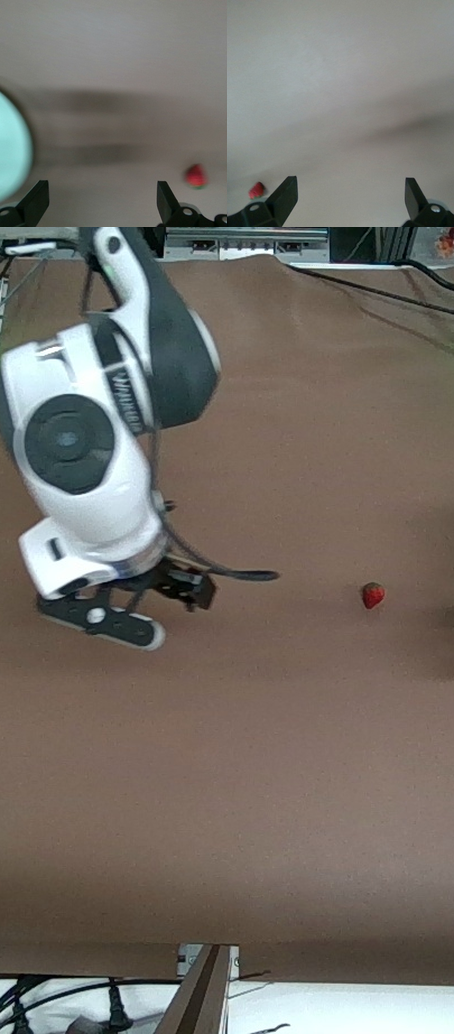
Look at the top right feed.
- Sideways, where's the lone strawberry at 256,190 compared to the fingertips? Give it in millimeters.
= left 247
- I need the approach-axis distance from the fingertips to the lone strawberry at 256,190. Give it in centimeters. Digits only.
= 25.8
